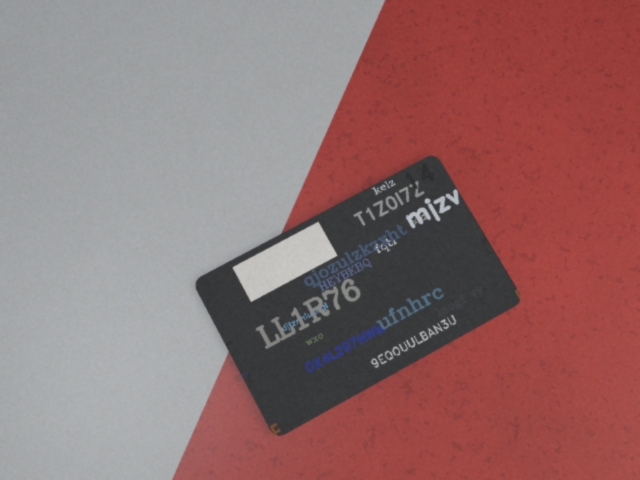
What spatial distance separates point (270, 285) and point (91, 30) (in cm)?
10.2

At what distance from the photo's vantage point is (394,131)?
313 millimetres

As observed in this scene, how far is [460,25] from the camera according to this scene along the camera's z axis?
0.321m

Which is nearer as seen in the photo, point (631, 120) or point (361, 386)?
point (361, 386)

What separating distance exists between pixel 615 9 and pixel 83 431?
0.705 ft

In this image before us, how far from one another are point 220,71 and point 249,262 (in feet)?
0.208

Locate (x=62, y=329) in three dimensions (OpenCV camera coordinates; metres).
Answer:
(-0.078, 0.027, 0.297)

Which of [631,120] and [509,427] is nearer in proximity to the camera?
[509,427]

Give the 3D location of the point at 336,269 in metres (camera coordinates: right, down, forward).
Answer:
(0.005, 0.009, 0.301)

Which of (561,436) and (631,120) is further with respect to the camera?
(631,120)

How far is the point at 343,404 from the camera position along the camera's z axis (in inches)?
11.56

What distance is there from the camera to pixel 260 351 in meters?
0.295

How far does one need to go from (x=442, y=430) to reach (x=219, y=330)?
0.073m

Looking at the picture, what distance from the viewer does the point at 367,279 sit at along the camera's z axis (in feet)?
0.986

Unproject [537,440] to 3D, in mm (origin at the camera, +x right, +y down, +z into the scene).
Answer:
(64, 59, 292)

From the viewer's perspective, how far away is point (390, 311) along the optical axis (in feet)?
0.979

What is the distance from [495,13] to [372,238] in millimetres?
86

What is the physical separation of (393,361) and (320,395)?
24 mm

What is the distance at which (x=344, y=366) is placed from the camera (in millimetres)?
295

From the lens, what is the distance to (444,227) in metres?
0.304

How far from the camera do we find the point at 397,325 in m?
0.298
